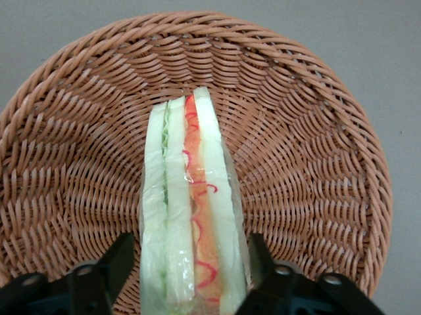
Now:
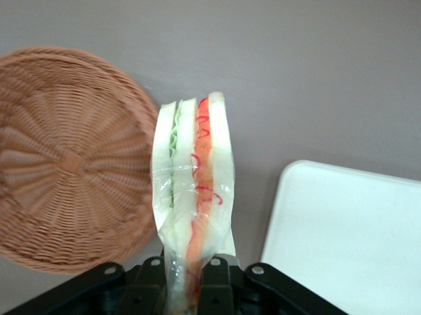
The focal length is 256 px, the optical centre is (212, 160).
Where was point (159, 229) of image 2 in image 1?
moved
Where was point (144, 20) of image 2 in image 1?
[369, 27]
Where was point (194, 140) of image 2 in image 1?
moved
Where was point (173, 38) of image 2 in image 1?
[400, 67]
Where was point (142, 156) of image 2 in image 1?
[299, 231]
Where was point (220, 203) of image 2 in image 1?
moved
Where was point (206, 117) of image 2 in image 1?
moved
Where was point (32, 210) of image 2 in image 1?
hidden
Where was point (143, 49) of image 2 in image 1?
[350, 69]
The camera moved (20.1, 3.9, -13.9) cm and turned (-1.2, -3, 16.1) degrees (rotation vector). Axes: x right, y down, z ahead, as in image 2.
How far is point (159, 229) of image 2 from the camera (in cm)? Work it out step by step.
In image 1: it moved, so can't triangulate
Depth ~ 13.1 cm
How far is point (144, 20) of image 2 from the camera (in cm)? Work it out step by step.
In image 1: (369, 27)
Lens distortion: small
With the camera's turn undone = (369, 27) rotated by (1.2, 3, -16.1) degrees = (344, -26)
Shift in x = 344 - 144 = 200 px
Pixels from centre = 344 - 212 = 132 px
Depth = (focal length * move right - pixels from centre * move ahead) / shift = (256 * 20.1 - 132 * (-13.9)) / 200 = (5145.6 - (-1834.8)) / 200 = 6980.4 / 200 = 34.9 cm
